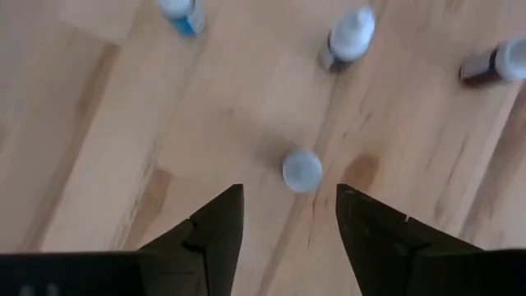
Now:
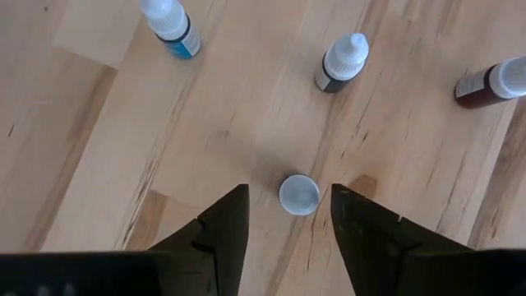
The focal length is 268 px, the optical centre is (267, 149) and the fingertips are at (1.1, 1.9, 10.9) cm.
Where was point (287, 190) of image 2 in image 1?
[290, 168]
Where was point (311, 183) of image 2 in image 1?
[314, 162]
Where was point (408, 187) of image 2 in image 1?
[409, 167]
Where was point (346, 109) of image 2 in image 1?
[350, 90]
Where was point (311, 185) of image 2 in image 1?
[313, 163]
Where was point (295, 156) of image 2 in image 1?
[298, 135]
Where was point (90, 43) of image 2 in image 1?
[94, 18]
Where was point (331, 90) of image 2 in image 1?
[335, 69]
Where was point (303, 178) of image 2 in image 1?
[306, 157]
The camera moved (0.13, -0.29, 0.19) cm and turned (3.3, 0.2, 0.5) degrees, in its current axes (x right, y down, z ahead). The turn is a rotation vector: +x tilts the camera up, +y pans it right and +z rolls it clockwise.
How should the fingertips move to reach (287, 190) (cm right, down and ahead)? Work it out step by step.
Same point in image 1: (290, 168)
Lens distortion: small
Corrected for the turn = (290, 168) rotated by (-3.3, -0.2, -0.5) degrees = (289, 183)
Shift in y = 183 − 190 = -7 px, too small to triangulate
Estimated depth ≈ 11.2 cm
Right of the camera = (x − centre x) × depth / focal length = (287 − 267) × 11.2 / 268 = 0.8 cm
Down from the camera = (y − centre y) × depth / focal length = (190 − 149) × 11.2 / 268 = 1.7 cm
From the fingertips = (right, down, depth) − fingertips = (0.8, 1.7, 11.2) − (1.1, 1.9, 10.9) = (-0.3, -0.2, 0.3) cm
Between the fingers? yes
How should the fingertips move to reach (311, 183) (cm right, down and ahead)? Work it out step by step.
Same point in image 1: (314, 162)
Lens distortion: small
Corrected for the turn = (314, 162) rotated by (-3.3, -0.2, -0.5) degrees = (313, 177)
Shift in y = 177 − 183 = -6 px, too small to triangulate
Estimated depth ≈ 11.5 cm
Right of the camera = (x − centre x) × depth / focal length = (311 − 267) × 11.5 / 268 = 1.9 cm
Down from the camera = (y − centre y) × depth / focal length = (183 − 149) × 11.5 / 268 = 1.5 cm
From the fingertips = (right, down, depth) − fingertips = (1.9, 1.5, 11.5) − (1.1, 1.9, 10.9) = (0.8, -0.4, 0.6) cm
Between the fingers? maybe
